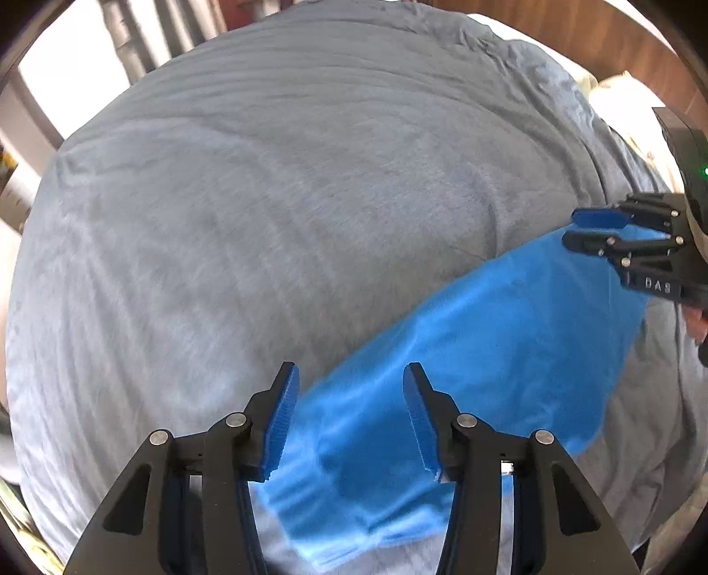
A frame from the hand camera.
Of the surface at (205, 261) and the surface at (442, 383), the more remote from the camera is the surface at (205, 261).
Of the surface at (429, 109) and the surface at (565, 369), the more remote from the camera is the surface at (429, 109).
Of the surface at (402, 181) and the surface at (351, 529), the more remote from the camera is the surface at (402, 181).
The surface at (524, 126) is at a depth of 30.4 cm.
